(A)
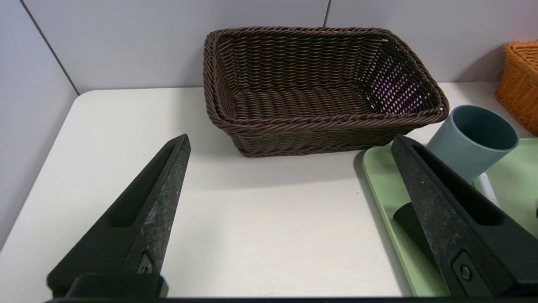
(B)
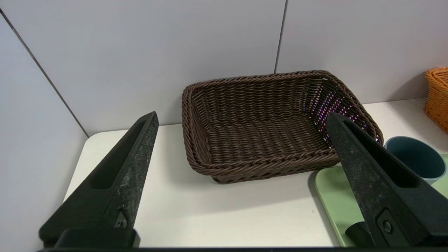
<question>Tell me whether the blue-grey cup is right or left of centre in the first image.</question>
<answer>right</answer>
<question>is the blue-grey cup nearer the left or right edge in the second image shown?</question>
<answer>right</answer>
